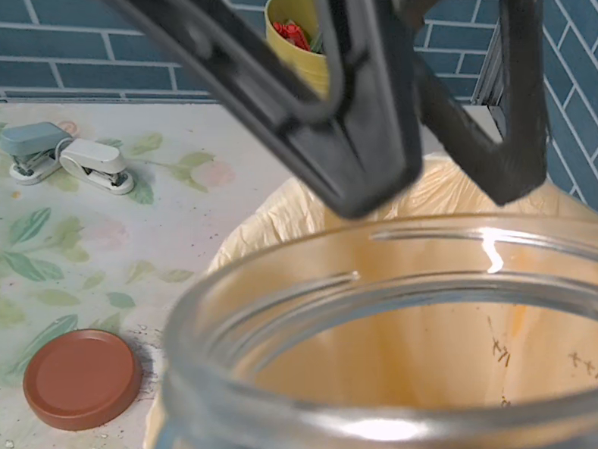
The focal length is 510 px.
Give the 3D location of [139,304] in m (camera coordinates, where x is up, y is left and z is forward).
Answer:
(-0.077, 0.147, 0.566)

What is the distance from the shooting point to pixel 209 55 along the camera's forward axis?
0.092m

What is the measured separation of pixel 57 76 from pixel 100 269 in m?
0.282

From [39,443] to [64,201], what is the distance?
0.239 metres

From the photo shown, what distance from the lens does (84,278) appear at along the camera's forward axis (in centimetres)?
58.0

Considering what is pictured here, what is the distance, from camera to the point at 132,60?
0.755 meters

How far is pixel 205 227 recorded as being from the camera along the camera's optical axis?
0.625m

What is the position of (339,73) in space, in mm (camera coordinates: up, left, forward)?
(20, -7, 80)

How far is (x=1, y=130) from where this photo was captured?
682 mm

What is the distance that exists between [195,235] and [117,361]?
155mm

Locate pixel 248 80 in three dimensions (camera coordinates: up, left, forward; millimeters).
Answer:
(20, 6, 90)

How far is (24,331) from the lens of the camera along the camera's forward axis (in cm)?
54.6

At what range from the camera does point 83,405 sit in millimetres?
490

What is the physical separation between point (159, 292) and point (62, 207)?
134mm

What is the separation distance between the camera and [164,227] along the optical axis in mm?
623

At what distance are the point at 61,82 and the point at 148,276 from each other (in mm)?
302

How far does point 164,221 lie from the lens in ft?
2.057
